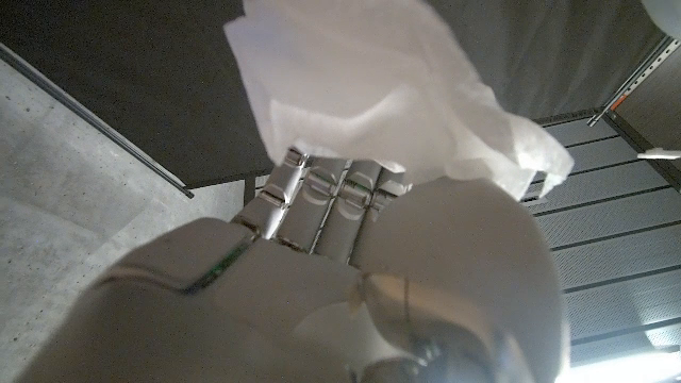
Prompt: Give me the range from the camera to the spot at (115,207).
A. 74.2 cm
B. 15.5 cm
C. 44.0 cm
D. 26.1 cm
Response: A

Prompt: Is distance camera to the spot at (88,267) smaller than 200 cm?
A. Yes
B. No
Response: A

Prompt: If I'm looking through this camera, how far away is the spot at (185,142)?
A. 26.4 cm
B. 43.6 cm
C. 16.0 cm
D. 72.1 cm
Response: D

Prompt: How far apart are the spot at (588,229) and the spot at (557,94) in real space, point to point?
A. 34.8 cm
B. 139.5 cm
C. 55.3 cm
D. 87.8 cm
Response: C

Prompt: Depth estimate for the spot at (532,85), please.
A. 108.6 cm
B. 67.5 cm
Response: B

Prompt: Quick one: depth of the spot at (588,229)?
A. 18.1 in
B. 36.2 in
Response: B

